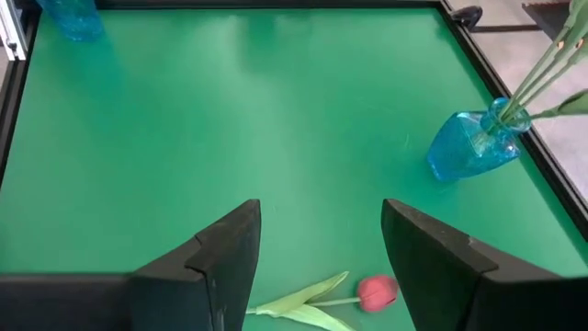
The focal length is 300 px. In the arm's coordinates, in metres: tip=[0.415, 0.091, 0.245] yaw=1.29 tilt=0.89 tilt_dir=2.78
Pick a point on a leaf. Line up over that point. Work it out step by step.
Leaf: pixel (278, 307)
Going straight down, the gripper lands at: (278, 294)
Gap right in the picture: about 0.000 m
Gap up in the picture: about -0.014 m
Picture right, in the arm's axes = (cos(yaw), sin(yaw)) = (cos(1.29), sin(1.29)) = (0.277, 0.961)
Picture up, in the arm's axes = (-sin(yaw), cos(yaw)) = (-0.961, 0.277)
Move = gap right * picture right + gap up * picture up = 0.000 * (0.277, 0.961) + (-0.014) * (-0.961, 0.277) = (0.013, -0.004) m
New position = tip + move = (0.415, 0.091) + (0.013, -0.004) = (0.428, 0.087) m
Length of the move = sqrt(0.013^2 + (-0.004)^2) = 0.014 m
Lined up to begin with (within 0.02 m)? 0.014 < 0.02, so yes
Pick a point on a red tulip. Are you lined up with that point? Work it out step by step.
Red tulip: pixel (378, 288)
Going straight down, the gripper lands at: (278, 294)
Gap right in the picture: about 0.106 m
Gap up in the picture: about 0.005 m
Picture right, in the arm's axes = (cos(yaw), sin(yaw)) = (cos(1.29), sin(1.29)) = (0.277, 0.961)
Picture up, in the arm's axes = (-sin(yaw), cos(yaw)) = (-0.961, 0.277)
Move = gap right * picture right + gap up * picture up = 0.106 * (0.277, 0.961) + 0.005 * (-0.961, 0.277) = (0.025, 0.103) m
New position = tip + move = (0.415, 0.091) + (0.025, 0.103) = (0.440, 0.194) m
Length of the move = sqrt(0.025^2 + 0.103^2) = 0.106 m
Lined up (within 0.02 m)? 0.106 >= 0.02, so no
